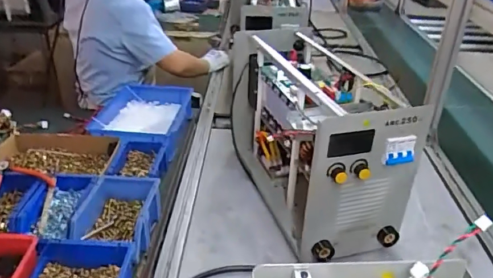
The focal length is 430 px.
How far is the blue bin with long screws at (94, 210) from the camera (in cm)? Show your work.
Endpoints: (159, 180), (134, 255)
Real size: about 14.7 cm
Size in the image = sqrt((159 - 134)^2 + (255 - 180)^2) = 79 px
Depth = focal length * real size / size in the image = 430 * 14.7 / 79 = 80.0 cm
